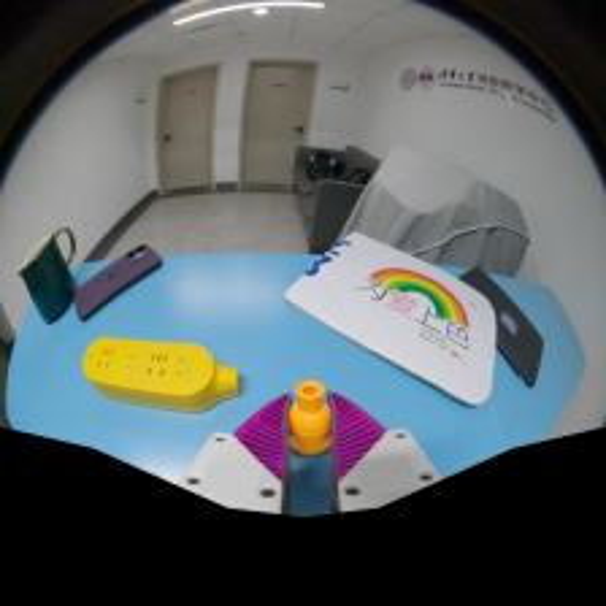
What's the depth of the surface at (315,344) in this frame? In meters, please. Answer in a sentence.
It's roughly 0.25 meters from the lens.
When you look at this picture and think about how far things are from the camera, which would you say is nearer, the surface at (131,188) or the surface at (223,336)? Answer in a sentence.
The nearer one is the surface at (223,336).
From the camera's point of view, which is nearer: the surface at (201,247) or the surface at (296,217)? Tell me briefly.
The surface at (201,247).
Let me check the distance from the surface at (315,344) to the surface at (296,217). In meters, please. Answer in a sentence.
My estimate is 2.52 meters.
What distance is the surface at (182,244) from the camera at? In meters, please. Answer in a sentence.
Its depth is about 1.98 meters.
